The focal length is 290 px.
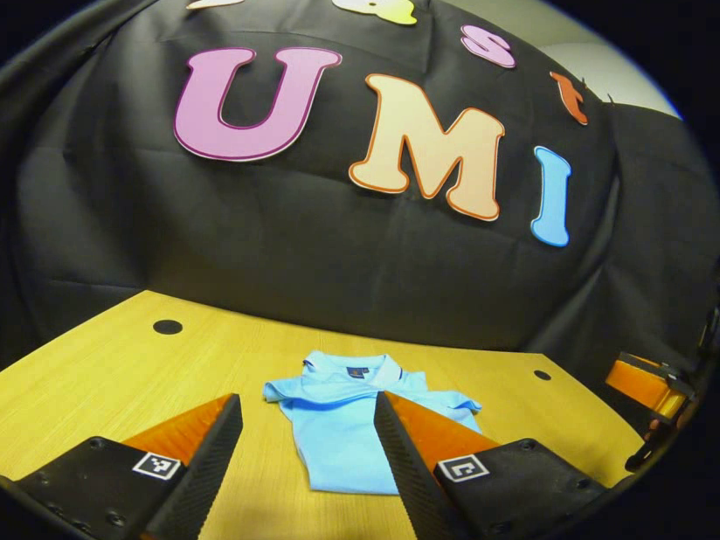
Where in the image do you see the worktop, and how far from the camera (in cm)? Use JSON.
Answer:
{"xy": [105, 381], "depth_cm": 19.9}

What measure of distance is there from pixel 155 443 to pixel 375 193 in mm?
474

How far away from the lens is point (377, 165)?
0.454 metres

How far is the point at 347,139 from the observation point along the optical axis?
435 millimetres

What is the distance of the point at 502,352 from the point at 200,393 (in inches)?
26.09

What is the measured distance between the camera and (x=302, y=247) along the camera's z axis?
47.4 cm

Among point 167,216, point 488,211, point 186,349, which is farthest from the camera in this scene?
point 488,211

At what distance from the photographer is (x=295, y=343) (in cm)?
44.4

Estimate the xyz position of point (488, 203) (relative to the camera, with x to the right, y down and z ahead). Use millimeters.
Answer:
(258, -150, 501)

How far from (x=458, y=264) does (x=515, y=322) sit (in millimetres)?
255

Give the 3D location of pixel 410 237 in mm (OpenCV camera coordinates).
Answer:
(92, -67, 497)

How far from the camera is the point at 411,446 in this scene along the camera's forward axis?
8.7 centimetres

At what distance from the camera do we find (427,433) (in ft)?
0.315

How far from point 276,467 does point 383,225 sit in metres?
0.432

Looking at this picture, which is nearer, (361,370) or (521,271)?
(361,370)

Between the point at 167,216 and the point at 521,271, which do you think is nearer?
the point at 167,216

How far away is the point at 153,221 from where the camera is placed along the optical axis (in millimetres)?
409

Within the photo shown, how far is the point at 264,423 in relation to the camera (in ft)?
0.802
